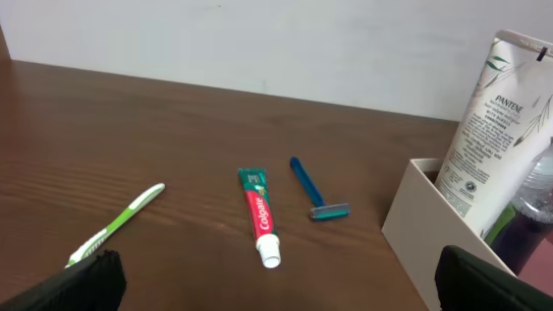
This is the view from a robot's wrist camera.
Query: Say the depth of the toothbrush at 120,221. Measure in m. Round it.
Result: 0.32 metres
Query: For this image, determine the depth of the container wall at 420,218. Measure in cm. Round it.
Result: 29 centimetres
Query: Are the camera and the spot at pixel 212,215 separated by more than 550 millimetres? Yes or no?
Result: no
